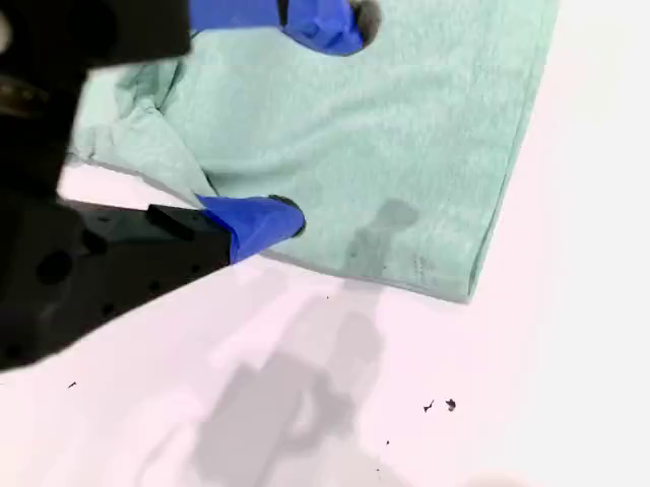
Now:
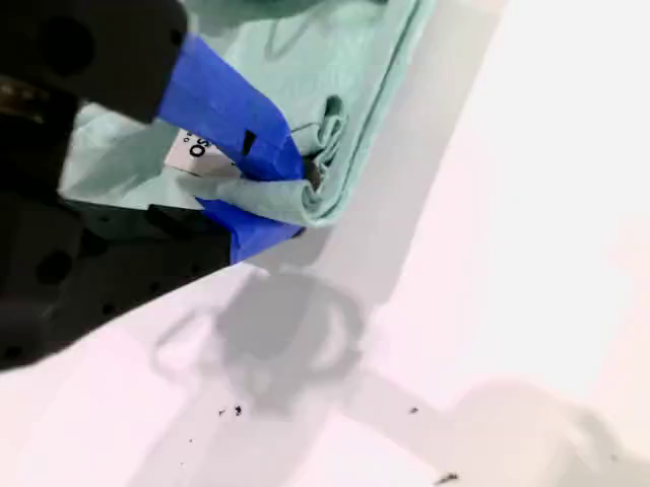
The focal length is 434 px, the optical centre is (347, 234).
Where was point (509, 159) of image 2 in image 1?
out of view
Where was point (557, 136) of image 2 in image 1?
out of view
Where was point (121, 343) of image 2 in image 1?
[263, 350]
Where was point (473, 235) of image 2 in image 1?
out of view
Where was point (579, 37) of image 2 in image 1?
out of view
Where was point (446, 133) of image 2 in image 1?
out of view
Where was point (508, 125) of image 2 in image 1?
out of view
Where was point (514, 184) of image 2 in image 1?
out of view
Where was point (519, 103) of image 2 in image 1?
out of view
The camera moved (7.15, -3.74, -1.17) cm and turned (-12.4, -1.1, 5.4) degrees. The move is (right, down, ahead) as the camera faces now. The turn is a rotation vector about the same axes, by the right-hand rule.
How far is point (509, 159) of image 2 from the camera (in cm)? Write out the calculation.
Match in image 1: out of view, so can't triangulate
Depth by eye ~ 12.1 cm
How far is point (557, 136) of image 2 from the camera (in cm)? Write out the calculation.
Match in image 1: out of view, so can't triangulate
Depth by eye ~ 11.6 cm
